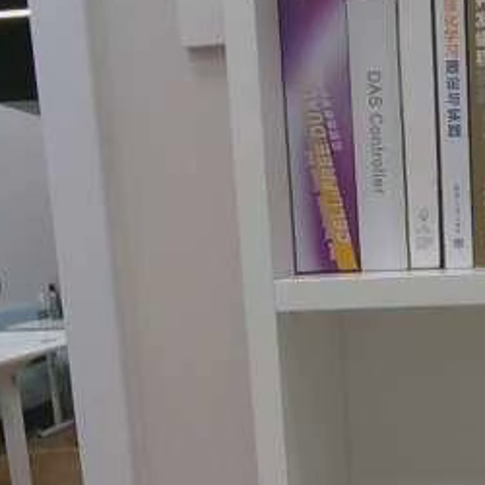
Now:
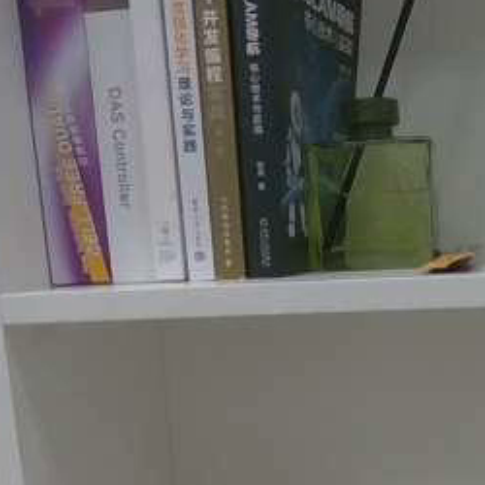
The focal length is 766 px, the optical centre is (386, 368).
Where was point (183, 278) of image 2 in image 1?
[438, 265]
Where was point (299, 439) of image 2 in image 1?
[480, 432]
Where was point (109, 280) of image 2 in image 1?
[357, 268]
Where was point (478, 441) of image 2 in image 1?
out of view
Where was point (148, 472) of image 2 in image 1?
[338, 465]
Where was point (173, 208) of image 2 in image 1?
[432, 194]
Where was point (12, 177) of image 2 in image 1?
[276, 161]
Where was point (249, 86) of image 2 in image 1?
out of view
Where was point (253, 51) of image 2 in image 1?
out of view
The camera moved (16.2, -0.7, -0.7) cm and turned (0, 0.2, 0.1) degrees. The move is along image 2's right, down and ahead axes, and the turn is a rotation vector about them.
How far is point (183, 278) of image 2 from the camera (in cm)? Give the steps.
Same point in image 1: (438, 265)
Lens distortion: small
Corrected for the turn = (438, 265) rotated by (0, -0.2, -0.1) degrees = (435, 265)
Disparity in x = 435 - 183 = 252 px
Pixels from centre = 435 - 386 = 49 px
Depth = (focal length × move right - pixels from centre × move ahead) / disparity = (766 × 16.2 - 49 × (-0.7)) / 252 = (12409.2 - (-34.3)) / 252 = 12443.5 / 252 = 49.4 cm
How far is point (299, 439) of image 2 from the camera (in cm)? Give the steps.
Same point in image 1: (480, 432)
Lens distortion: small
Corrected for the turn = (480, 432) rotated by (0, -0.2, -0.1) degrees = (477, 432)
Disparity in x = 477 - 299 = 178 px
Pixels from centre = 477 - 386 = 91 px
Depth = (focal length × move right - pixels from centre × move ahead) / disparity = (766 × 16.2 - 91 × (-0.7)) / 178 = (12409.2 - (-63.7)) / 178 = 12472.9 / 178 = 70.1 cm
